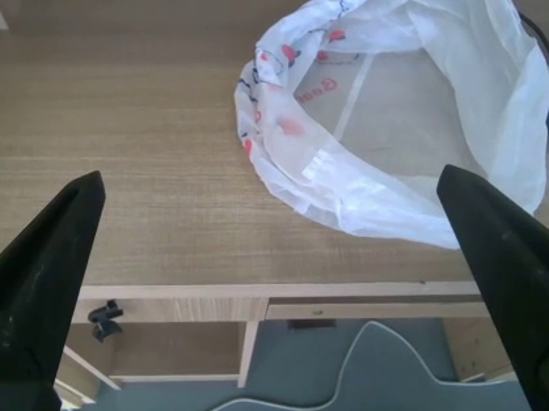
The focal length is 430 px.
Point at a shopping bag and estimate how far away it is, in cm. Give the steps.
Location: (503, 89)
Edge pixels: (263, 181), (539, 45)
Size in pixels = √((539 − 263)² + (181 − 45)²) = 308 px
Real size ≈ 25.5 cm
Distance from the camera = focal length × real size ÷ size in pixels = 430 × 25.5 ÷ 308 = 35.6 cm
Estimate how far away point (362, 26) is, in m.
0.474
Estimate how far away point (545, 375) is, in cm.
8.3
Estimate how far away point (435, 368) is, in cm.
98.2
